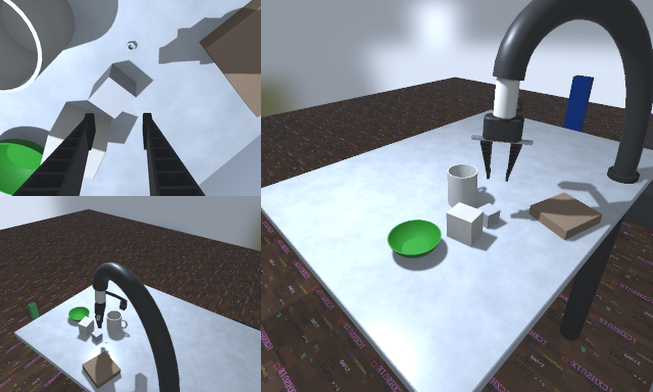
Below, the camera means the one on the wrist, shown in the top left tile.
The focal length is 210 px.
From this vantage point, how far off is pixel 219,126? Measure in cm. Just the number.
30.7
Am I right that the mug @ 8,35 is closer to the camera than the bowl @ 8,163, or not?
yes
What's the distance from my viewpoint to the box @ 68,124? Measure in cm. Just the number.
25.7
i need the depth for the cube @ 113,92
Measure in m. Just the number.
0.237
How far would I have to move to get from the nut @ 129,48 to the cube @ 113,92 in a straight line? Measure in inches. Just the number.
2.2
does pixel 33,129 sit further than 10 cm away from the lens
yes
